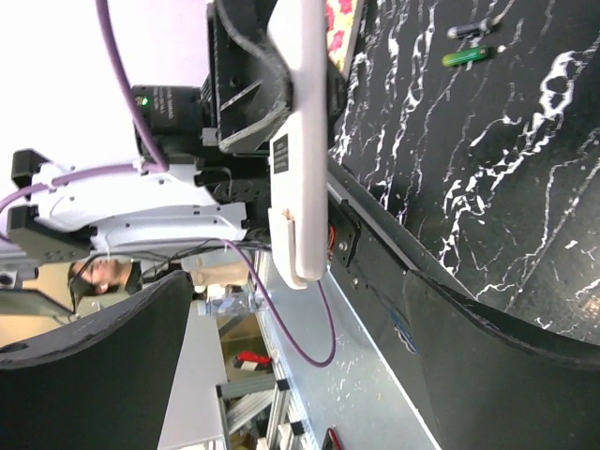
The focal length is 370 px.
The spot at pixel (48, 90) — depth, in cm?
64.7 centimeters

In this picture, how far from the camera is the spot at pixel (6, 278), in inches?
26.6 inches

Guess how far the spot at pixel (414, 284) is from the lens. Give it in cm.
13.1 centimeters

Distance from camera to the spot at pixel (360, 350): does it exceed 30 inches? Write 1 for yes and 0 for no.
0

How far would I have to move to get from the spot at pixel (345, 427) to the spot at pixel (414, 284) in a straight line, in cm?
53.9 centimeters

